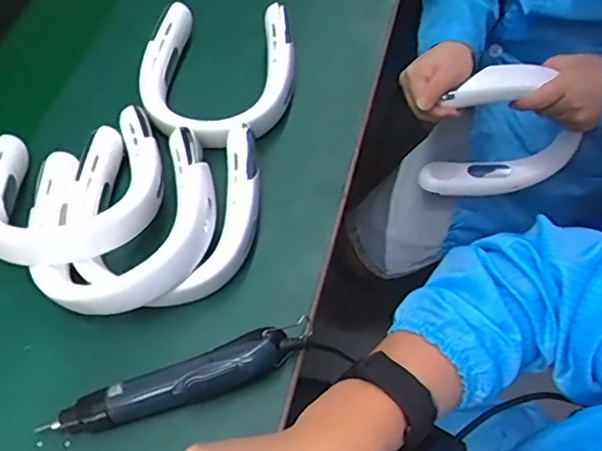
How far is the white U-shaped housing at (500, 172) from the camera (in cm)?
80.0
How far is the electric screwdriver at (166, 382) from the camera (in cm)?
53.9
